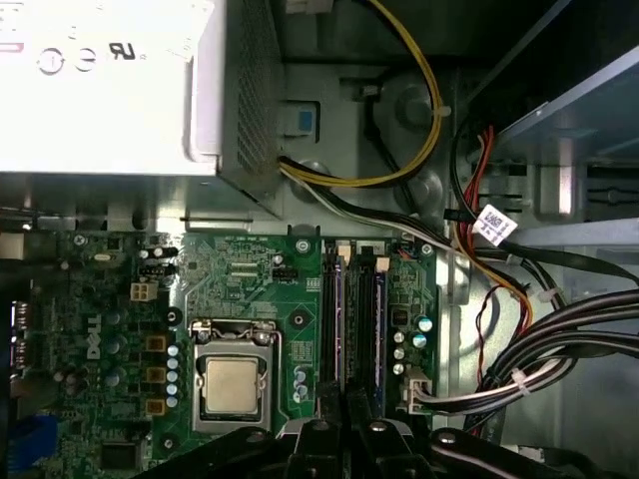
Depth estimate for the spot at 528,160, please.
A) 0.227 metres
B) 0.408 metres
C) 1.317 metres
D) 0.733 metres
A)
Any idea how far the power supply located at 100,90 is from the spot at 528,160?
A) 0.145 metres
B) 0.332 metres
C) 0.219 metres
D) 0.503 metres
C)
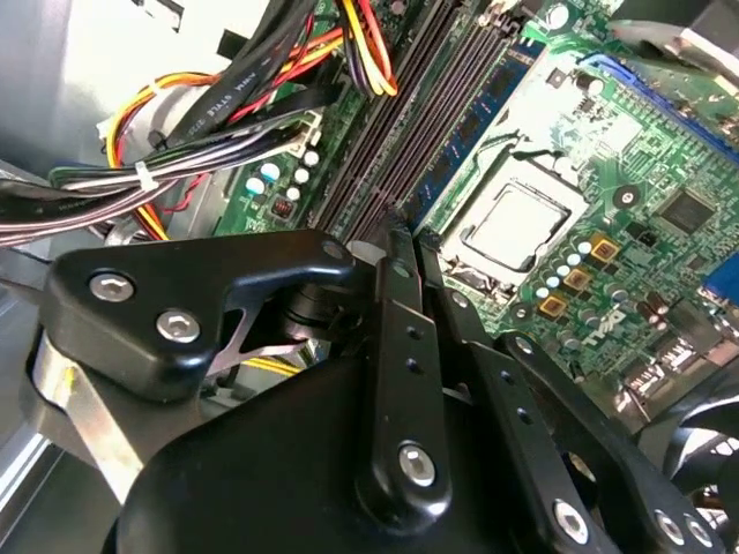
Depth estimate for the ram located at 484,109, please.
A) 0.300 metres
B) 1.180 metres
C) 0.595 metres
D) 0.151 metres
D)
Any idea how far the ram located at 484,109 is from the spot at 210,135?
A) 0.149 metres
B) 0.088 metres
B)
